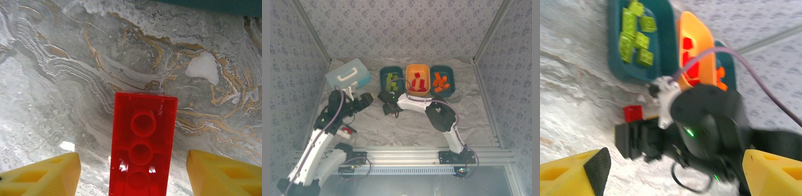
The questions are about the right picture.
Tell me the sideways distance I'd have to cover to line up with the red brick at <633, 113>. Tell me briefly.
From here, 8.4 cm left.
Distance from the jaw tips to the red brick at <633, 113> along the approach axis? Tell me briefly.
21.0 cm or so.
